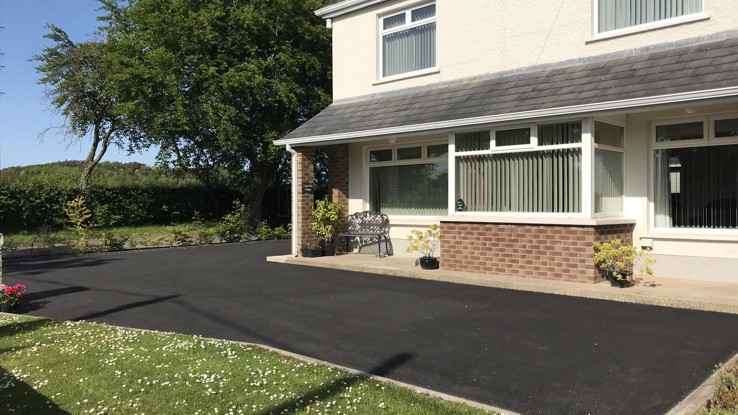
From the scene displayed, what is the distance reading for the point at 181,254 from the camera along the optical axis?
51.2 ft

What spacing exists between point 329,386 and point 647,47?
8.16 metres

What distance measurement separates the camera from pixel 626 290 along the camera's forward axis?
787cm

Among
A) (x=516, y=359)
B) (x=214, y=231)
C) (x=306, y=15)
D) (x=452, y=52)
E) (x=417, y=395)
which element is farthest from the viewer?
(x=306, y=15)

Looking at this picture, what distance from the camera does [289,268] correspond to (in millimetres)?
11938

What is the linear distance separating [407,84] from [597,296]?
7032 millimetres

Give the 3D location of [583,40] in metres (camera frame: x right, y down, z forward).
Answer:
(3.98, -3.10, 9.88)

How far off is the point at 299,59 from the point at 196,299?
15403 millimetres

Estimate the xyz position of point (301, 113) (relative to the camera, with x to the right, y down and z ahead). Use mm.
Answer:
(-3005, -4180, 23578)

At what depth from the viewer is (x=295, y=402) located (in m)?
3.91

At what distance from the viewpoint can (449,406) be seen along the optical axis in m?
3.89

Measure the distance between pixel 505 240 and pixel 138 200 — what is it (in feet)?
64.2

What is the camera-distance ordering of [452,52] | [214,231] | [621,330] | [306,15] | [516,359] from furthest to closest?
[306,15], [214,231], [452,52], [621,330], [516,359]

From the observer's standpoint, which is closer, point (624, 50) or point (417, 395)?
point (417, 395)

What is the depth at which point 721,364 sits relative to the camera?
187 inches

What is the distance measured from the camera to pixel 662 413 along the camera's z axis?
3781mm

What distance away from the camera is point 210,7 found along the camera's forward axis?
2081 cm

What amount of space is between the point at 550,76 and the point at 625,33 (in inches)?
55.0

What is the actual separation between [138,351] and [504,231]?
6395 mm

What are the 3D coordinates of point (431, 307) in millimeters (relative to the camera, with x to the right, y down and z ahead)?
(890, 1418, 7539)

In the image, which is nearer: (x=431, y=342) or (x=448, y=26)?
(x=431, y=342)

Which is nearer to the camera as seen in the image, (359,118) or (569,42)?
(569,42)

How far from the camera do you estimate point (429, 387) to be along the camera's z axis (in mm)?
4387
